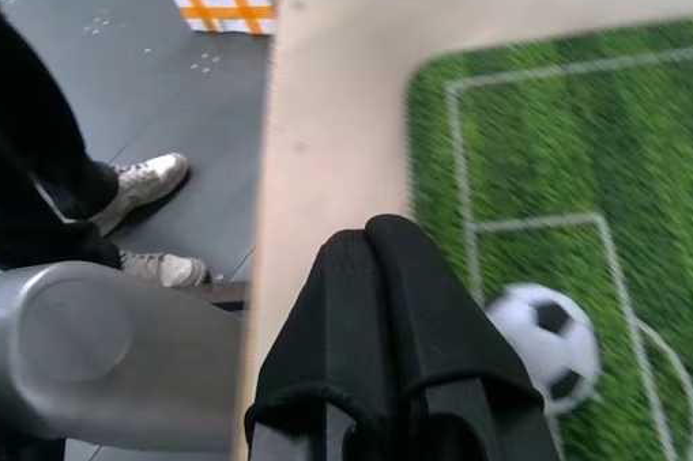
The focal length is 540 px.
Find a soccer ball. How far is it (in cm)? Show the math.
Location: (546, 327)
Edges: (520, 284), (587, 399)
Apparent size = sqrt((587 - 520)**2 + (399 - 284)**2) = 133 px
True size ~ 2.3 cm
Depth = focal length * true size / apparent size = 540 * 2.3 / 133 = 9.3 cm
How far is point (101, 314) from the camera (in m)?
0.31
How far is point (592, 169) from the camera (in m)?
0.13
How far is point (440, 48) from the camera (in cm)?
16.6
